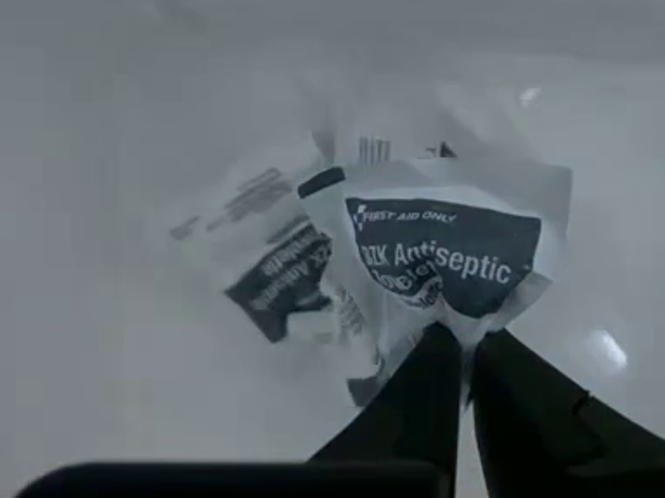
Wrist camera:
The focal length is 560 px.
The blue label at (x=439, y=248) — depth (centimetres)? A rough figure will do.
Around 10 cm.
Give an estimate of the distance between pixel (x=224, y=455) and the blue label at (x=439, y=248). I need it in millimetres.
It comes to 109 mm.
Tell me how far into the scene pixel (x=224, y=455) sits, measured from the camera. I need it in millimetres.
Depth: 172 mm.
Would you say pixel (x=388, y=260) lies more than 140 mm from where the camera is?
No
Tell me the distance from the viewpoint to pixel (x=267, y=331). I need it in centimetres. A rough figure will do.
Estimated at 15 cm.
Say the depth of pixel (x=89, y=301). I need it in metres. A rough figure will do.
I'd say 0.17 m.
